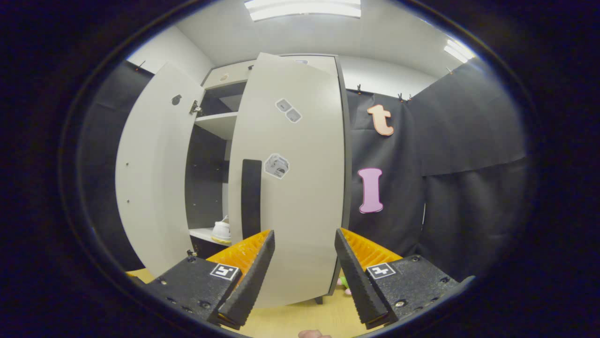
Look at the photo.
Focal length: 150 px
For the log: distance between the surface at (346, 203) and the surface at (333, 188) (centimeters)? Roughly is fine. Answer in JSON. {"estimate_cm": 5}
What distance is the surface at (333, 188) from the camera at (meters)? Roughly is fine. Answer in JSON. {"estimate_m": 0.34}
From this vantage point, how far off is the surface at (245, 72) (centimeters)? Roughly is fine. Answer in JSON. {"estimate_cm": 41}
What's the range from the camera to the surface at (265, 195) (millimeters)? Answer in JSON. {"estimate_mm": 327}
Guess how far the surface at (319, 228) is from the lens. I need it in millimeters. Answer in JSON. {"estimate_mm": 335}
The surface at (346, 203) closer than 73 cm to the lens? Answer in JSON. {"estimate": true}
